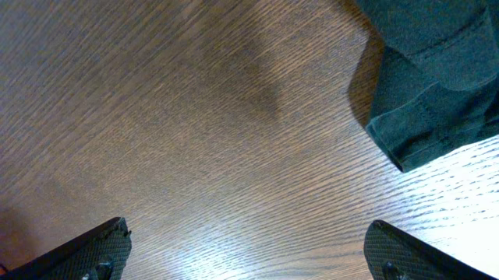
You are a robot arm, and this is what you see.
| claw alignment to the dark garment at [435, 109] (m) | 0.092 to the right, 0.034 up |
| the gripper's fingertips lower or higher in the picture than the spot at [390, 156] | lower |
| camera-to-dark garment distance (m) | 0.122 |
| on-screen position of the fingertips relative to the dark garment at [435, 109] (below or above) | below |
